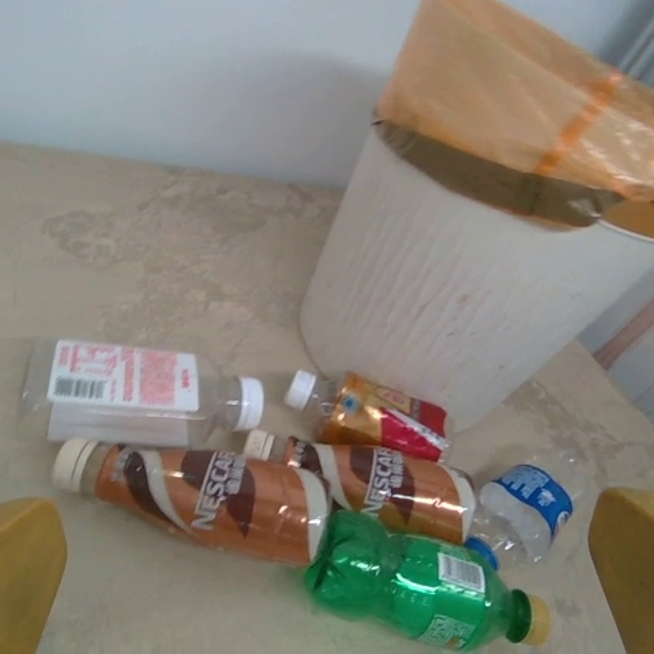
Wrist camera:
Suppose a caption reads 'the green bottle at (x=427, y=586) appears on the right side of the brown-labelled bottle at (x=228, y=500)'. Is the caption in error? no
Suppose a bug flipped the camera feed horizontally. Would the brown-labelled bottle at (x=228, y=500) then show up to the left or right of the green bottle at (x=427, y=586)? right
